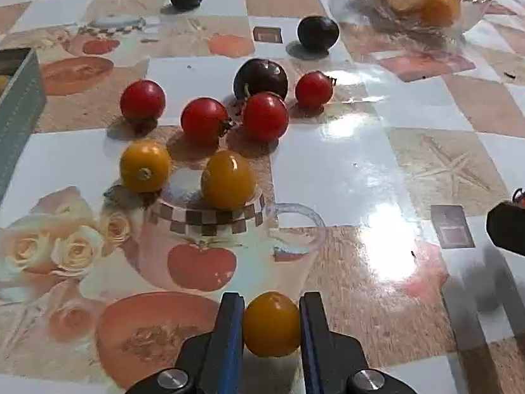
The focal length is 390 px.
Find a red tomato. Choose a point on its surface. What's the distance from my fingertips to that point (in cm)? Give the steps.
Where the fingertips would meet: at (272, 306), depth ~ 13.1 cm
Red tomato: at (266, 120), depth ~ 17.5 cm
Ahead = object depth - fingertip depth = 17.5 - 13.1 = 4.4 cm
Right of the fingertips ~ -0.2 cm
Down from the fingertips ~ -7.3 cm
Distance = sqrt(ahead**2 + right**2 + down**2) = sqrt(4.4**2 + (-0.2)**2 + (-7.3)**2) = 8.5 cm
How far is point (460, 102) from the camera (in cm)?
23.2
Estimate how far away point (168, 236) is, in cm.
15.0
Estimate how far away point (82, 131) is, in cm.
17.9
